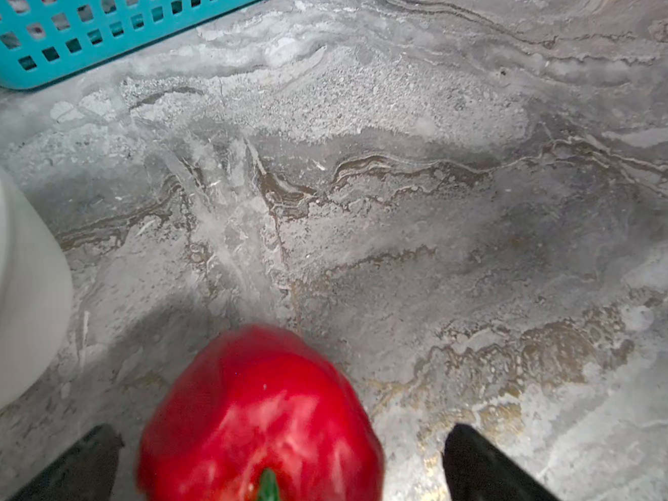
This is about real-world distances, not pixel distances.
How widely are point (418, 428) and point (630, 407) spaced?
0.099m

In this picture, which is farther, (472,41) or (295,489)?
(472,41)

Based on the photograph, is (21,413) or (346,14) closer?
(21,413)

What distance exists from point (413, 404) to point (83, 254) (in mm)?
159

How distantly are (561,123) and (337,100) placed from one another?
0.433 ft

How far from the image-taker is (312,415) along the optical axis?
0.088 meters

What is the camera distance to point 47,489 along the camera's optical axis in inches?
2.42

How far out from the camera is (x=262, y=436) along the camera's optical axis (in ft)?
0.273

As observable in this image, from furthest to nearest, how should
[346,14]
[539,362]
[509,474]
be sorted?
[346,14], [539,362], [509,474]

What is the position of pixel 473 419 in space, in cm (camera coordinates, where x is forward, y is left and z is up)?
(15.6, -5.8, -6.8)

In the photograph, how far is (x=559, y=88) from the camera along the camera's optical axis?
0.751 ft

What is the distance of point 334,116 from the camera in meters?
0.190

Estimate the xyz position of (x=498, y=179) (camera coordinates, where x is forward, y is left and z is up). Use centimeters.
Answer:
(19.9, -8.6, 3.6)

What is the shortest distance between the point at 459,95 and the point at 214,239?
161 millimetres

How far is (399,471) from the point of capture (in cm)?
14.3

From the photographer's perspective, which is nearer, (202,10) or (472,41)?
(202,10)

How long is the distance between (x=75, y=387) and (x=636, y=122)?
325 millimetres

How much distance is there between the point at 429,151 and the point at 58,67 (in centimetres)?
19.3

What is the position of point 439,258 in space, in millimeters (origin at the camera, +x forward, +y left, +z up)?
(177, -50, -4)

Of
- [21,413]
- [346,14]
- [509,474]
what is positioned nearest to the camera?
[509,474]

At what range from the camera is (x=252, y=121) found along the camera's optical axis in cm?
17.9

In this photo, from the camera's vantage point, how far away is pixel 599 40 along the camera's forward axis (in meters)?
0.249

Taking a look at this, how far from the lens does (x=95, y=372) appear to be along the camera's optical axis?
0.127 m
